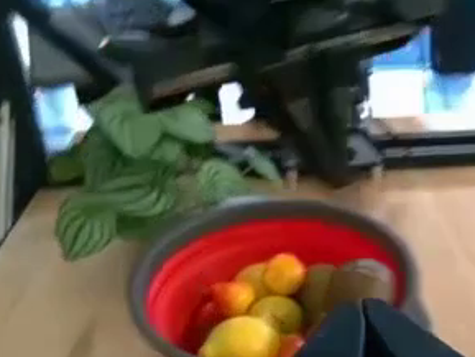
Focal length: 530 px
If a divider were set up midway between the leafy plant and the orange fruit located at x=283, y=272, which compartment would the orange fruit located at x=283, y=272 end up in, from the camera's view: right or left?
right
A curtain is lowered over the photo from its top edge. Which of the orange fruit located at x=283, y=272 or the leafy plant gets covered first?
the leafy plant
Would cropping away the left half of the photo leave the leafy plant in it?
no
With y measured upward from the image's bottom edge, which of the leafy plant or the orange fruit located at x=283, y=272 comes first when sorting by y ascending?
the orange fruit
